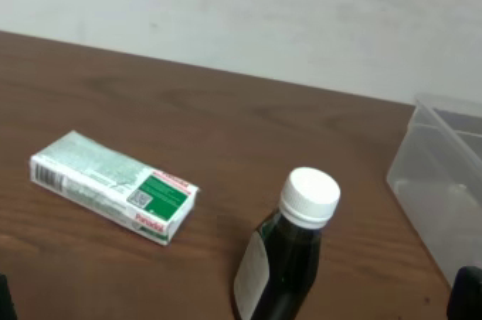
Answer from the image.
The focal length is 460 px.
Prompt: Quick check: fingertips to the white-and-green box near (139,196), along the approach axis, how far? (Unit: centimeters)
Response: 20.9

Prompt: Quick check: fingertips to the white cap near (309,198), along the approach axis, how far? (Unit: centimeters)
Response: 13.1

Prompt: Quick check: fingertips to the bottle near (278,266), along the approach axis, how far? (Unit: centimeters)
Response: 13.0

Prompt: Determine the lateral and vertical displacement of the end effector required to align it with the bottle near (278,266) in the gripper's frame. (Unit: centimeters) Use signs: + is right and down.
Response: (3.4, 11.2)

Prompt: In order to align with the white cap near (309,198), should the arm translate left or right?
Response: right

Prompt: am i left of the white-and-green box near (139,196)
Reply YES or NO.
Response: NO

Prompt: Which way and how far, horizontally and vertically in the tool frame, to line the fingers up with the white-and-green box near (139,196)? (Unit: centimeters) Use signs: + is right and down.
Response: (-5.8, 11.8)

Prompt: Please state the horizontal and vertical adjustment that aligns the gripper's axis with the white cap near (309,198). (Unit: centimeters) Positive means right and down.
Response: (4.8, 6.6)

